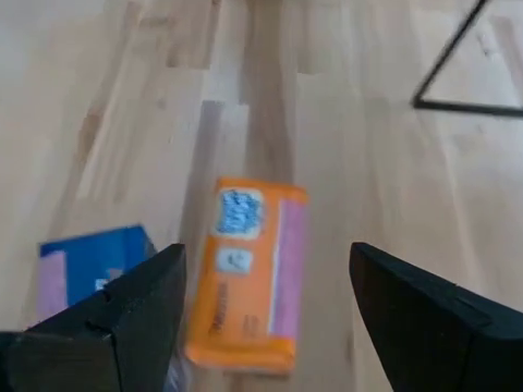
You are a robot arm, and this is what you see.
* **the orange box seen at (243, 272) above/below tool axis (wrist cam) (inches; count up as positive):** -0.7
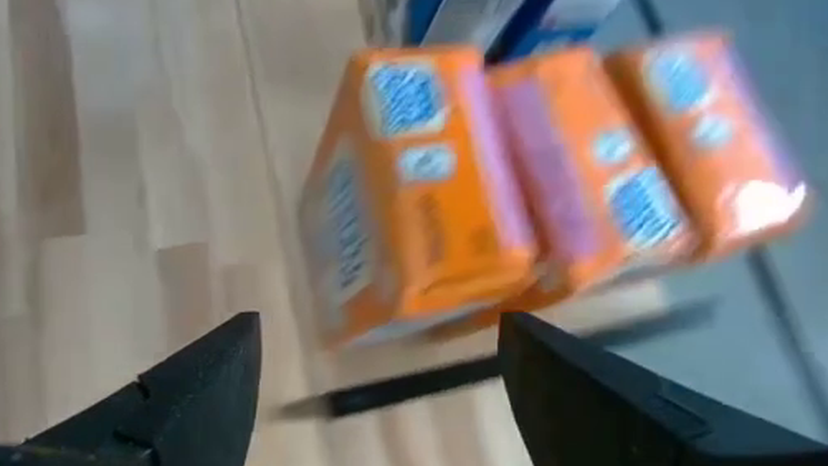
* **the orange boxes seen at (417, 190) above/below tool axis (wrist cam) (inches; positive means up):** 0.7
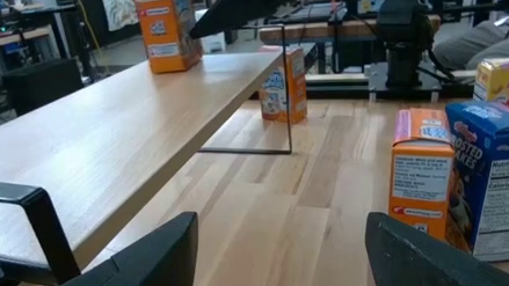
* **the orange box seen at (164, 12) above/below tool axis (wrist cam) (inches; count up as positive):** 2.9
